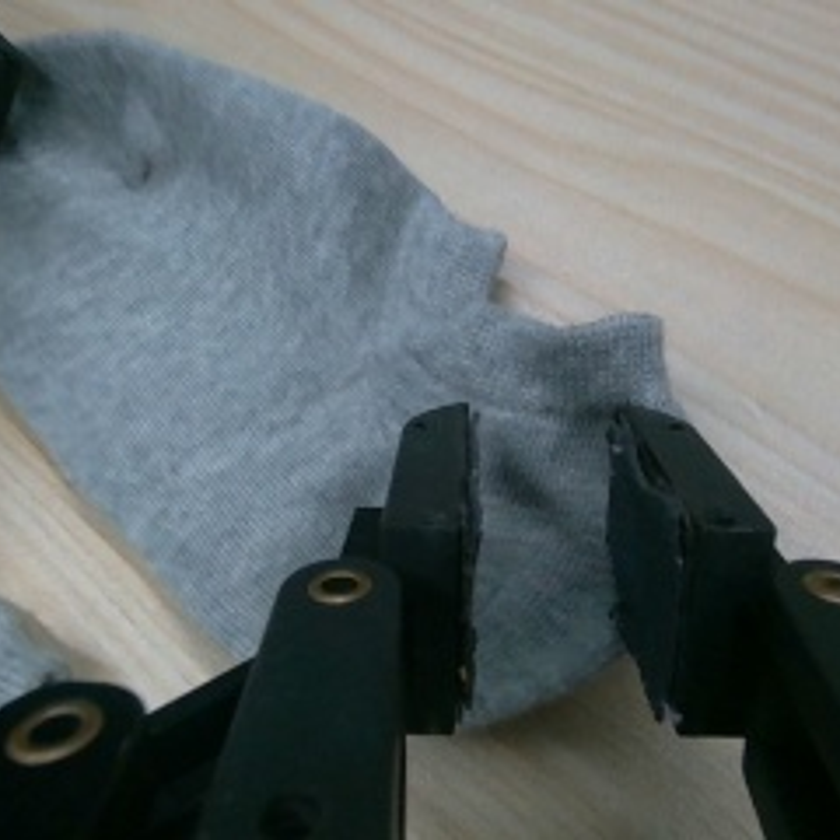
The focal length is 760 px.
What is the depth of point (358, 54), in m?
0.172
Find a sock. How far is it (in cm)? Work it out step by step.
Pixel: (215, 292)
Opposite edges: (169, 583), (426, 191)
Size in pixels = sqrt((426 - 169)**2 + (583 - 191)**2) = 469 px
Actual size ~ 7.2 cm
Distance = focal length * actual size / size in pixels = 760 * 7.2 / 469 = 11.7 cm
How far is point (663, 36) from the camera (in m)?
0.167
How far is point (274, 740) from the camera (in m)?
0.051
